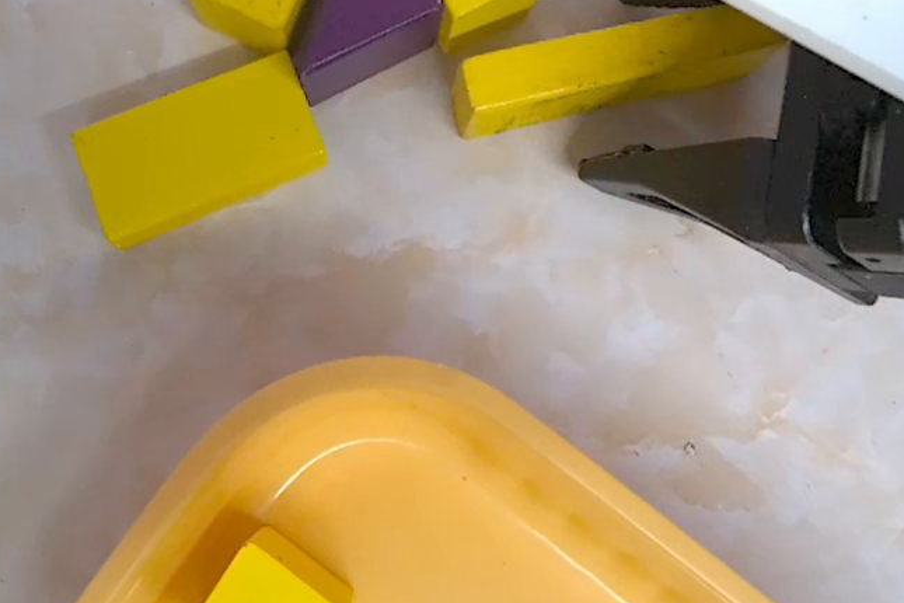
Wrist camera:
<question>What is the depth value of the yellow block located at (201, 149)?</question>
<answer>24.7 cm</answer>
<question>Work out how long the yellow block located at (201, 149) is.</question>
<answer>5.9 cm</answer>
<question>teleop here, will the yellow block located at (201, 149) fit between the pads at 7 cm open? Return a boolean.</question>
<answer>true</answer>
